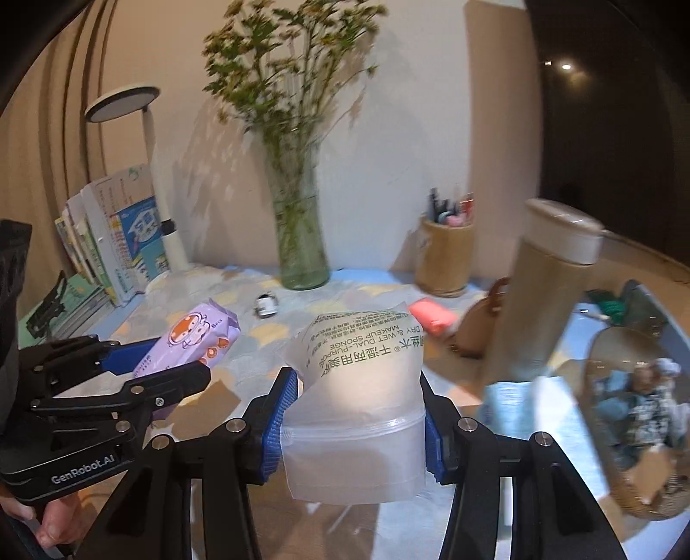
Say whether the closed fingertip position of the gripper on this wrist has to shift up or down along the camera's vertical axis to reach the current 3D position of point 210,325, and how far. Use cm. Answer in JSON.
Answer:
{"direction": "up", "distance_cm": 2.4}

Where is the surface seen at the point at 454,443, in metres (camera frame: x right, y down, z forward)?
(0.034, 0.044, 0.072)

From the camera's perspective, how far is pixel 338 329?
110 mm

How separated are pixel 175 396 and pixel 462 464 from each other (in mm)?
126

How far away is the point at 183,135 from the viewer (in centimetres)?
41.4

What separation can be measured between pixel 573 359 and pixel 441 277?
247 millimetres

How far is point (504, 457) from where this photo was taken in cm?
6.3

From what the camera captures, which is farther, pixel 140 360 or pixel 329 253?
pixel 329 253

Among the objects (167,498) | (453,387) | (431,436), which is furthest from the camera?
(453,387)

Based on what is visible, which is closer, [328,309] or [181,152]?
[328,309]

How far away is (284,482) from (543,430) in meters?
0.211

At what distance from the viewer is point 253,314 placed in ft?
1.295

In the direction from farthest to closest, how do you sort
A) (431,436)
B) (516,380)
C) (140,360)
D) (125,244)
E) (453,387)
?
(125,244) → (453,387) → (516,380) → (140,360) → (431,436)

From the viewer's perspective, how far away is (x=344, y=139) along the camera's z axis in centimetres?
38.7

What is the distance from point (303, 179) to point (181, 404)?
1.185ft

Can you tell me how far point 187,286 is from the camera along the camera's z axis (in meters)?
0.464

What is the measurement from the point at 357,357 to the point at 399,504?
0.160m

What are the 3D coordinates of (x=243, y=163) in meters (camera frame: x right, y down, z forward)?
(-0.205, -0.277, 0.440)

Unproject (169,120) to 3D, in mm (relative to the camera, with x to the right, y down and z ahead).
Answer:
(-408, -421, 392)

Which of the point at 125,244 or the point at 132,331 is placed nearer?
the point at 132,331

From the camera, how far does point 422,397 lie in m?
0.093

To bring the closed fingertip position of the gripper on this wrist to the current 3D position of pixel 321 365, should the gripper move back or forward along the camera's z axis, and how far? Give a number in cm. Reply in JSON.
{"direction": "back", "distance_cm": 3.0}

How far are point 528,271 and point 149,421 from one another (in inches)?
10.02

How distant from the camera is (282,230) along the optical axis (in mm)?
433

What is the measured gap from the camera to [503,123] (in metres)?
0.306

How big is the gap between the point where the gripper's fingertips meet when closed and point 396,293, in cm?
30.2

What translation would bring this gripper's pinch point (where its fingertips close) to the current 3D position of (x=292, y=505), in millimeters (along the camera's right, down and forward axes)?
(-46, 129, 39)
